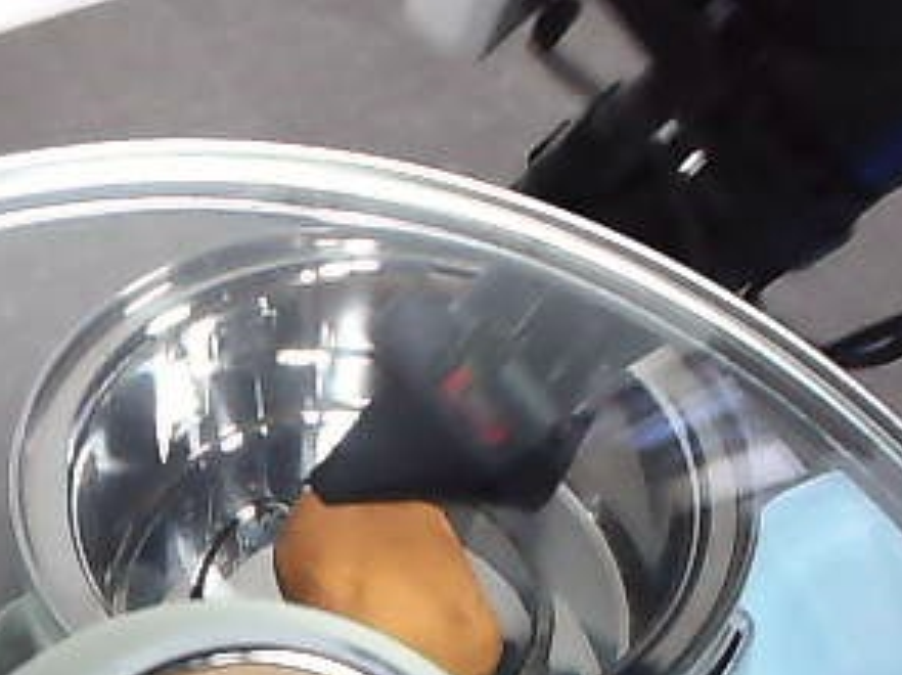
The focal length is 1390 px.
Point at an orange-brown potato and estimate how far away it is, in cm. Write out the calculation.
Pixel: (388, 566)
Edge pixels: (289, 516), (496, 618)
Span in pixels = sqrt((496 - 289)**2 + (618 - 516)**2) = 231 px
True span ~ 8.0 cm
Distance from the camera = focal length * true span / span in pixels = 1390 * 8.0 / 231 = 48.1 cm
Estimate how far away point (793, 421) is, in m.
0.20
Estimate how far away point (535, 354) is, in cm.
34.4
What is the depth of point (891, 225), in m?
0.71
